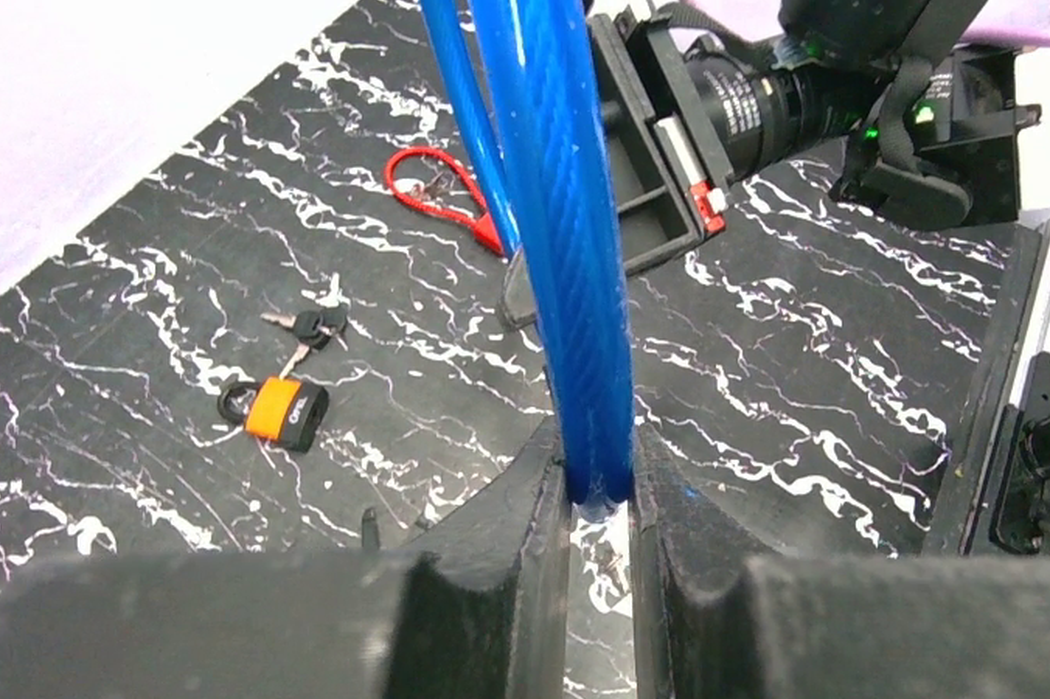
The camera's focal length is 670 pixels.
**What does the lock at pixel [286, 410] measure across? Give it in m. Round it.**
0.04 meters

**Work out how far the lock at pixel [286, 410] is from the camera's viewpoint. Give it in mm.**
468 millimeters

